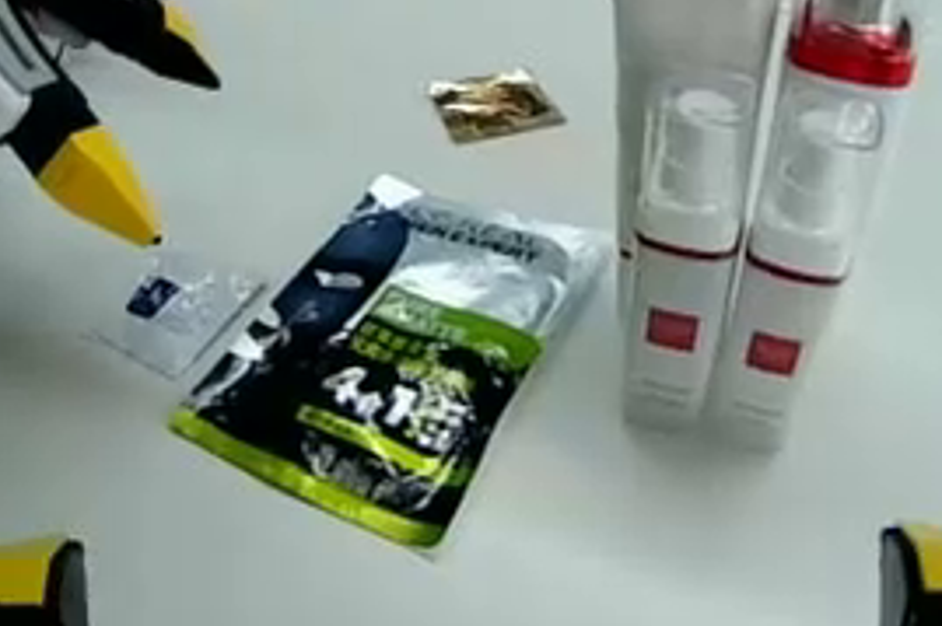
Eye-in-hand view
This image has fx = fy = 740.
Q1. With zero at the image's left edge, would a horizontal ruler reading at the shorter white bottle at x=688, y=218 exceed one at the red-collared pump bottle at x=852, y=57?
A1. no

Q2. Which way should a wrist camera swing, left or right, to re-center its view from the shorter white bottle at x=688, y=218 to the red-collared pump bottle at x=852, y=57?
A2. right

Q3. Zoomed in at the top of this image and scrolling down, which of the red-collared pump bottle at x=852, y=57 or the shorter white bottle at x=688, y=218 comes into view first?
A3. the red-collared pump bottle

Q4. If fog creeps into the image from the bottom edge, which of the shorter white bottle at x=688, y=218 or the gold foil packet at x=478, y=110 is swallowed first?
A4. the shorter white bottle

